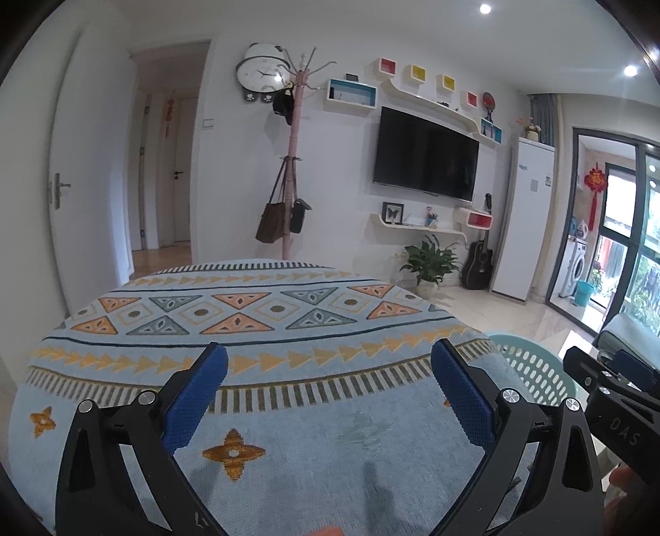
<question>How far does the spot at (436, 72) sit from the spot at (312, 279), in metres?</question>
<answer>2.350 m.</answer>
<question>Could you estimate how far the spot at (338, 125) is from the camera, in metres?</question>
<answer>1.616 m.</answer>
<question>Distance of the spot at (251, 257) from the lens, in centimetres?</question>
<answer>181.4 cm.</answer>
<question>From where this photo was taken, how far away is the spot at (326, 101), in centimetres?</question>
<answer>152.5 cm.</answer>
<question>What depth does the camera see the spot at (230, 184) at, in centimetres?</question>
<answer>159.4 cm.</answer>
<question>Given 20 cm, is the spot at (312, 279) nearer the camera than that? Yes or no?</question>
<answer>No.</answer>
